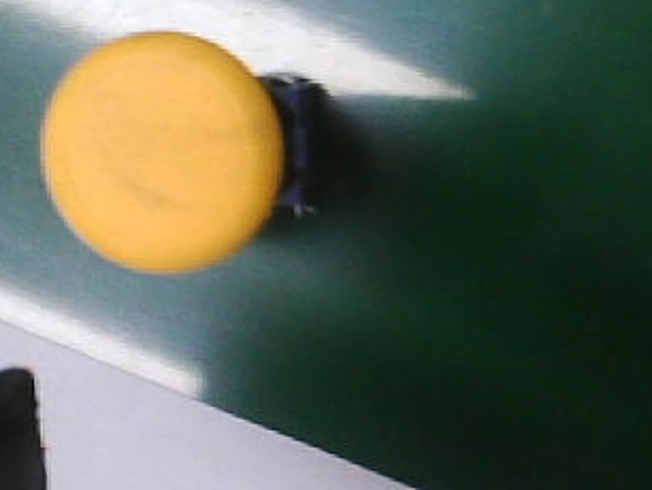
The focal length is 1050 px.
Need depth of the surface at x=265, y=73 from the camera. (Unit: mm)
236 mm.
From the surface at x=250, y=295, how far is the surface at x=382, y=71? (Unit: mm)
59 mm.
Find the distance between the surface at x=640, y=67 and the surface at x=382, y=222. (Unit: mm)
67 mm.
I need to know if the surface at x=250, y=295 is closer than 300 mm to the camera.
Yes.
